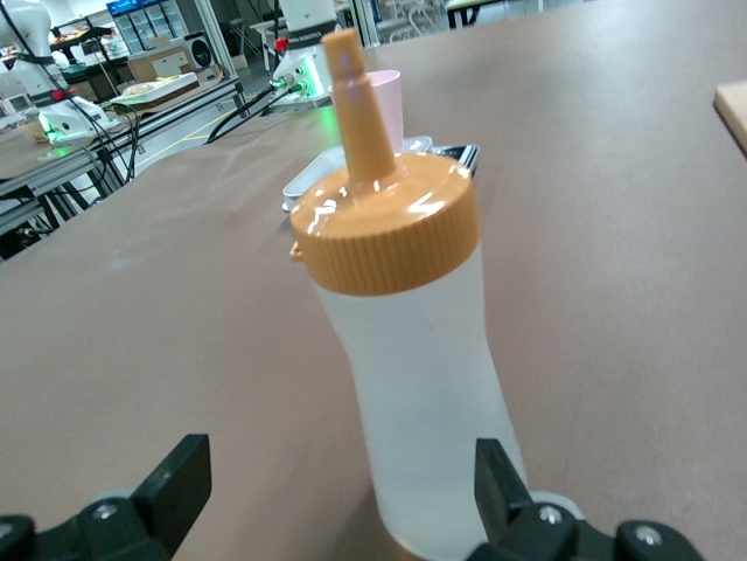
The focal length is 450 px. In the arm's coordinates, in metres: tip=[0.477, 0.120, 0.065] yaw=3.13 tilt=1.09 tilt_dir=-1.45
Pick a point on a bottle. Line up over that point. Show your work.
Bottle: pixel (388, 228)
Going straight down, the gripper lands at: (383, 524)
Gap right in the picture ≈ 0.035 m
Gap up in the picture ≈ -0.008 m, ignoring height (the point only appears above the landing spot because of the viewpoint)
Picture right, in the arm's axes = (cos(yaw), sin(yaw)) = (cos(3.13), sin(3.13)) = (-1.000, 0.012)
Picture up, in the arm's axes = (-sin(yaw), cos(yaw)) = (-0.012, -1.000)
Move = gap right * picture right + gap up * picture up = 0.035 * (-1.000, 0.012) + (-0.008) * (-0.012, -1.000) = (-0.035, 0.008) m
Target = tip + move = (0.477, 0.120) + (-0.035, 0.008) = (0.442, 0.128) m
Distance to move = sqrt((-0.035)^2 + 0.008^2) = 0.036 m
Lined up before moving (within 0.02 m)? 0.036 >= 0.02, so no
